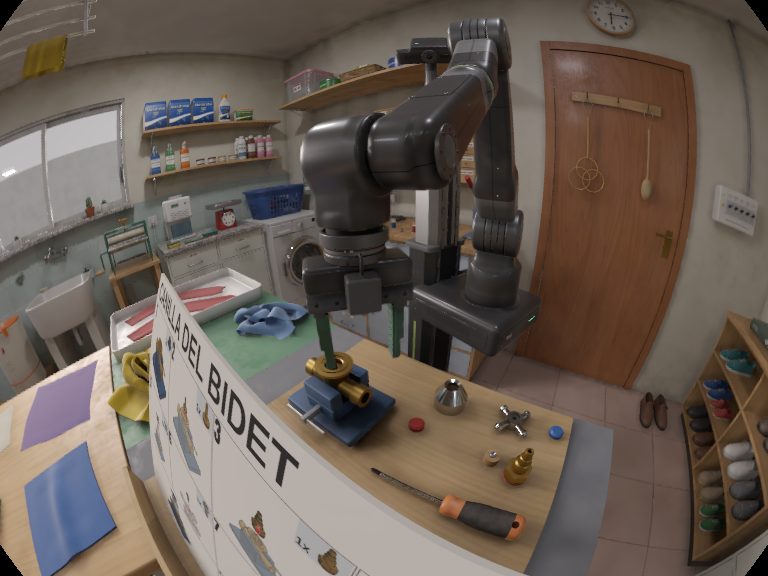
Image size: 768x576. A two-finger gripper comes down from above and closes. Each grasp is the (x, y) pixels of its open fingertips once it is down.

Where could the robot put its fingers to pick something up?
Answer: [[504, 463], [537, 470]]

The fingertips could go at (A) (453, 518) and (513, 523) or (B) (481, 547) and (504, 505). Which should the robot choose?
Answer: B

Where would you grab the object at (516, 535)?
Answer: [[443, 532], [470, 492]]

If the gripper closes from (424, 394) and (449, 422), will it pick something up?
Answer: No

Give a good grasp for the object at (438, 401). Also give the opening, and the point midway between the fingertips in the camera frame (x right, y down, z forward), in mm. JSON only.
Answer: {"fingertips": [[427, 396], [472, 403]], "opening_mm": 72, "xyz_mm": [103, 176, 403]}

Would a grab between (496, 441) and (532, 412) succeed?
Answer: Yes

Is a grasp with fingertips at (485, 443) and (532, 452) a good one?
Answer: No

